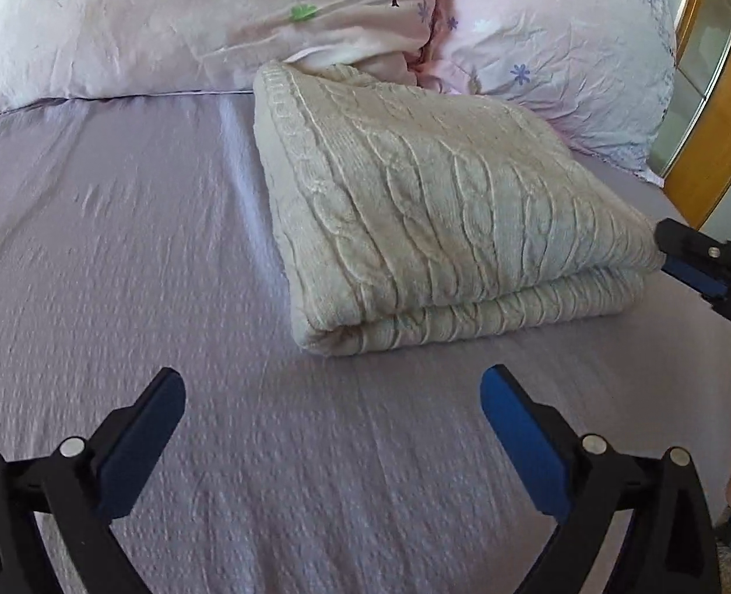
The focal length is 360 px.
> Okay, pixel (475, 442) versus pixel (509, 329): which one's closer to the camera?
Pixel (475, 442).
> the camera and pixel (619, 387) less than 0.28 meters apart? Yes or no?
Yes.
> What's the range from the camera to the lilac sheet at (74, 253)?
0.128 meters.
